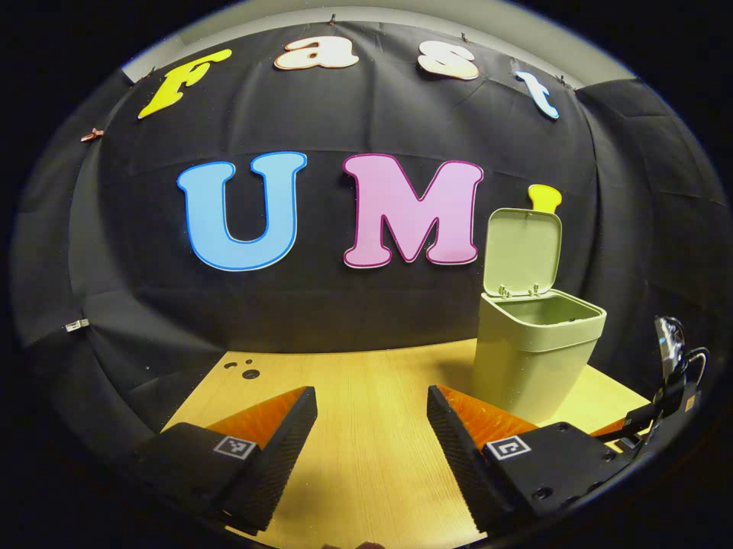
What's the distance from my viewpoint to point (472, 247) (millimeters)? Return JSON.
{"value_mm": 577}
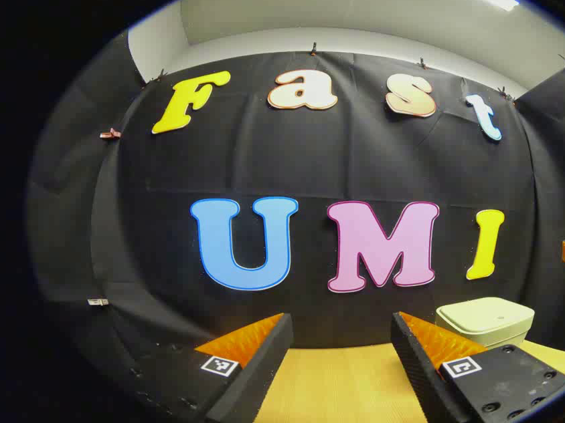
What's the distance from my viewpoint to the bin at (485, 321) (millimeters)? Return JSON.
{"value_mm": 219}
